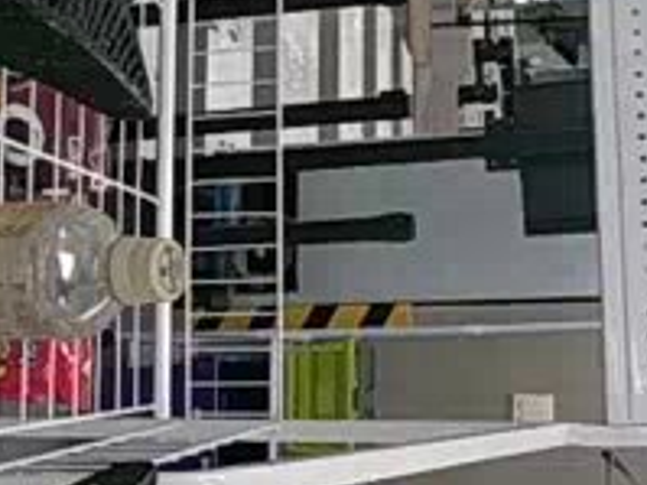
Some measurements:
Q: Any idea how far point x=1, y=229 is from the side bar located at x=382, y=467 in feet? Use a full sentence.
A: Going straight from point x=1, y=229 to the side bar located at x=382, y=467 covers 0.7 feet.
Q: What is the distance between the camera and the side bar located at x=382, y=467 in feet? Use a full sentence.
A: The camera is separated from the side bar located at x=382, y=467 by 1.2 feet.
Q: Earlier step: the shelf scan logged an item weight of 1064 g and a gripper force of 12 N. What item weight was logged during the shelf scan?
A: 1064 g
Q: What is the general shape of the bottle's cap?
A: A short cylinder
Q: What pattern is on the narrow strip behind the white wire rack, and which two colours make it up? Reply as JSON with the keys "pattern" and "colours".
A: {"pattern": "diagonal stripes", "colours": ["yellow", "black"]}
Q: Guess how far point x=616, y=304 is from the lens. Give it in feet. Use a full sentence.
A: Relative to the camera, point x=616, y=304 sits at a depth of 1.6 feet.
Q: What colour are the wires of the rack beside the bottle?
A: White
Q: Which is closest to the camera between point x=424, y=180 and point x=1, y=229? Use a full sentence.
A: Between point x=424, y=180 and point x=1, y=229, the one that comes first in depth is point x=1, y=229.
